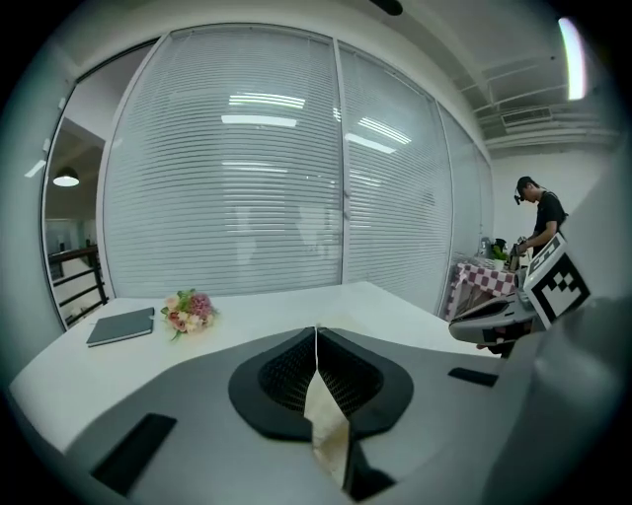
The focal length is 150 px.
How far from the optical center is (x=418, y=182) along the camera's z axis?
797mm

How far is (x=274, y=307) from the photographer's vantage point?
466 millimetres

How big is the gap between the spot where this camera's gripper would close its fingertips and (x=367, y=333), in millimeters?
297

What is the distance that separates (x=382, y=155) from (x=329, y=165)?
342mm

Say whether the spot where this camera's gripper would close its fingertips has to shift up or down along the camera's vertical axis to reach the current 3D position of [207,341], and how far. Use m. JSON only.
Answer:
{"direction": "down", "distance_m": 0.154}

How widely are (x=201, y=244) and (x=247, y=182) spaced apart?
0.28 meters

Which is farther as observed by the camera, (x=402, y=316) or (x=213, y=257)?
(x=213, y=257)

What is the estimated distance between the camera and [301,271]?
62.3 cm

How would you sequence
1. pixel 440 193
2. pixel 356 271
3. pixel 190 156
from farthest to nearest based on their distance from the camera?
pixel 440 193 > pixel 356 271 > pixel 190 156

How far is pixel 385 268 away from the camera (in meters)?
0.79

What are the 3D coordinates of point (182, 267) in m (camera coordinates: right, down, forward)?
(-0.509, 0.054, 0.455)

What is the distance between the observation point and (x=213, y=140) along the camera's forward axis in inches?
16.63

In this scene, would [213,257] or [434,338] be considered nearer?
[434,338]

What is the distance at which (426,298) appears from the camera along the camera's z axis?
1025 mm

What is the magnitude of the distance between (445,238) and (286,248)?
128.3 cm

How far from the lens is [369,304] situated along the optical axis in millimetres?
491

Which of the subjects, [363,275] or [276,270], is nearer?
[276,270]

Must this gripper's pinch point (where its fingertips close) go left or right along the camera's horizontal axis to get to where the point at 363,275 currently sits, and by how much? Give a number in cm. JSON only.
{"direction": "right", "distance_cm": 24.1}

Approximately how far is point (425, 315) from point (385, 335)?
18.9 centimetres

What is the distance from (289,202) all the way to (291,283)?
33.2 cm

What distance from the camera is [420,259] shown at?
2.962 feet

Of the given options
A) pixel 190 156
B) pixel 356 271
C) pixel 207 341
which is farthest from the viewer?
pixel 356 271

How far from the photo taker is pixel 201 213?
18.08 inches

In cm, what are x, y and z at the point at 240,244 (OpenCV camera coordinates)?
(-28.3, -3.6, 52.5)

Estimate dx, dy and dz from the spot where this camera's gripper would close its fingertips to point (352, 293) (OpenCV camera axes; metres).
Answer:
(0.140, 0.109, 0.473)

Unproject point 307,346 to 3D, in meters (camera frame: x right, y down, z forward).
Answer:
(-0.005, 0.062, 0.089)

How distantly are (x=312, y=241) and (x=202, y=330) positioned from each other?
1.610 feet
